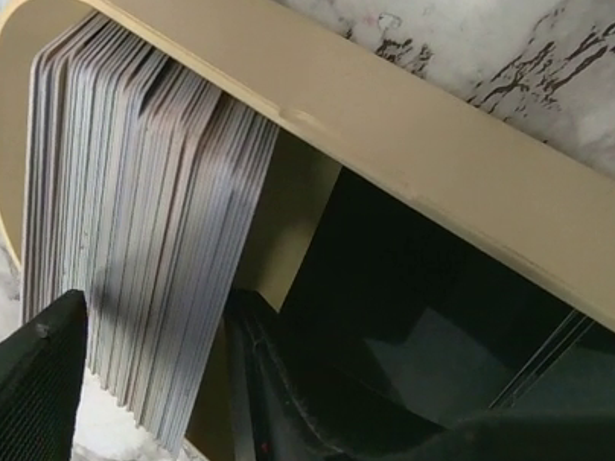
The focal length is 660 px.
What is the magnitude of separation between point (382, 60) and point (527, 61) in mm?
26

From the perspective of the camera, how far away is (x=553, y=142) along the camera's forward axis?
13.2 cm

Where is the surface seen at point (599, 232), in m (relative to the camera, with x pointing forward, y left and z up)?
(0.105, -0.042, 0.000)

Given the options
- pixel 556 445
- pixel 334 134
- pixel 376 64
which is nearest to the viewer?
pixel 556 445

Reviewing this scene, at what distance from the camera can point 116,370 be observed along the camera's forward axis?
5.83 inches

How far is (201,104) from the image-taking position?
0.119 metres

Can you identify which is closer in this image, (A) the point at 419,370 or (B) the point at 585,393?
(B) the point at 585,393

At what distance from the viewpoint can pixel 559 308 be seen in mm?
140

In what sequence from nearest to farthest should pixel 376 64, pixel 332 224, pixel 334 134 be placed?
1. pixel 334 134
2. pixel 376 64
3. pixel 332 224

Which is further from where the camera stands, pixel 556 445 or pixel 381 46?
pixel 381 46

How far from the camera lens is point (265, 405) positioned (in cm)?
9.1

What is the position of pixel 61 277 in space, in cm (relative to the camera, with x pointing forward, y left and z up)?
(14.4, 5.6, -1.1)

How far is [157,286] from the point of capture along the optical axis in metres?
0.131

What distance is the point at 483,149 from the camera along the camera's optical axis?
0.375ft

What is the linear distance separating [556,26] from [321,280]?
8.0 cm

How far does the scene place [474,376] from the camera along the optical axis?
0.159 metres

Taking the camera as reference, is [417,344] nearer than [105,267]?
No

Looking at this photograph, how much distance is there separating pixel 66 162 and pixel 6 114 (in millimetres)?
43

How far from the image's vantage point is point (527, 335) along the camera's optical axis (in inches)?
5.78

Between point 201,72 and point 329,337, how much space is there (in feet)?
0.301

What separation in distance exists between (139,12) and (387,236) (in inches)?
2.94

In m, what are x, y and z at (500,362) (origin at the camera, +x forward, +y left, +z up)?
(0.153, -0.041, -0.029)

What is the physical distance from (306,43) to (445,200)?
48 millimetres
